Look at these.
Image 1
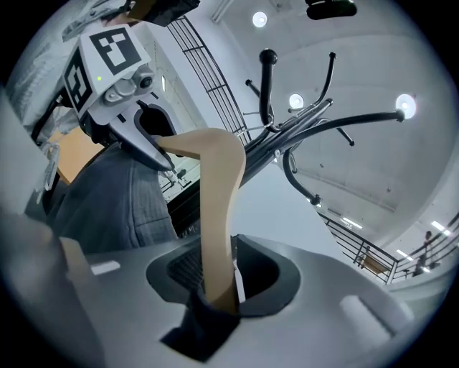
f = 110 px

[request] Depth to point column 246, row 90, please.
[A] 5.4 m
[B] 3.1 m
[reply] B
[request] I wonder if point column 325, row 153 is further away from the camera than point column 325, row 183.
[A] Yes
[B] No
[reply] B
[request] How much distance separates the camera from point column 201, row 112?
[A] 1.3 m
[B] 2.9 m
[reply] B
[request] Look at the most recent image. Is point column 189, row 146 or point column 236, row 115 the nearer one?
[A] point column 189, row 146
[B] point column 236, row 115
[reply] A
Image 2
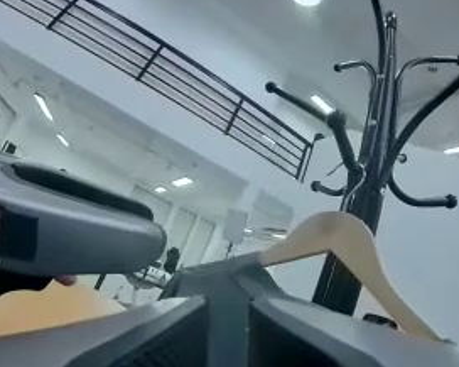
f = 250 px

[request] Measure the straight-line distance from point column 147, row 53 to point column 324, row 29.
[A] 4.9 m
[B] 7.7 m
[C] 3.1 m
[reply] C
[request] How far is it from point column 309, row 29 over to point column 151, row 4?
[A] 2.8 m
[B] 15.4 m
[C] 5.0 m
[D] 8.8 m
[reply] A
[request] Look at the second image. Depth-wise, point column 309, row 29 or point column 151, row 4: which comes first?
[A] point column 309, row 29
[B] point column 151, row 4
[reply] B
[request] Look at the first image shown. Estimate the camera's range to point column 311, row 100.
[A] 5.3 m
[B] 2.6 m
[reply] B
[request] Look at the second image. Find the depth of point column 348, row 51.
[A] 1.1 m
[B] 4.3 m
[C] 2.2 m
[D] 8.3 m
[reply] B
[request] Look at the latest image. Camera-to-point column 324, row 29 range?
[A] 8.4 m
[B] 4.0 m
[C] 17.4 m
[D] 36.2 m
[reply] B
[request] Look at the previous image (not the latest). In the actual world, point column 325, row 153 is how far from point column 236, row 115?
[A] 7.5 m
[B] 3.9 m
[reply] B
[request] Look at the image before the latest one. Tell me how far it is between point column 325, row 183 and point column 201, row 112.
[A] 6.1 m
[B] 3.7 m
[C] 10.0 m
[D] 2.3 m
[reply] A
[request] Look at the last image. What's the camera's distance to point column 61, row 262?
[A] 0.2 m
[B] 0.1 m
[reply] B
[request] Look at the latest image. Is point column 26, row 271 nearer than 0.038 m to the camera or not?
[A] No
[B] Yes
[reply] A
